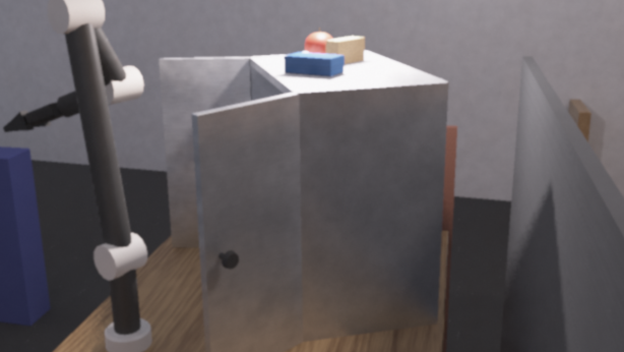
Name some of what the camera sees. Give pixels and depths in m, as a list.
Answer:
- block (314, 64): 1.213 m
- box (347, 48): 1.328 m

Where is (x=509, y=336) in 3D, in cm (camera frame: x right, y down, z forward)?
(42.8, 34.7, 153.7)

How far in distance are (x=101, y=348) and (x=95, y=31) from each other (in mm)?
548

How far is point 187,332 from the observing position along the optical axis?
4.068ft

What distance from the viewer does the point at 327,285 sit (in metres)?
1.191

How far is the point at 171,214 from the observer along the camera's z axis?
1.560m

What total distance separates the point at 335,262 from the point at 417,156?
8.97 inches

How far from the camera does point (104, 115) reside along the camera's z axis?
3.523 ft

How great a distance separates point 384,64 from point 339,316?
48.3 cm

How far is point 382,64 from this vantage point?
1325 mm

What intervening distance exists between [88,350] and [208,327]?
280 mm

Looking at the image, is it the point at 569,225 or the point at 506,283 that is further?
the point at 506,283

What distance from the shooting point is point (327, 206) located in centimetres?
114.5

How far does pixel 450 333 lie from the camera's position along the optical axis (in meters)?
2.577

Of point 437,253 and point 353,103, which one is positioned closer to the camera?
point 353,103

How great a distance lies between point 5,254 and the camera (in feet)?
8.256

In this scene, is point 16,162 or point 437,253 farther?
point 16,162

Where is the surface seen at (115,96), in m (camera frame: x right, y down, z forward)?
(-0.340, -0.138, 1.160)
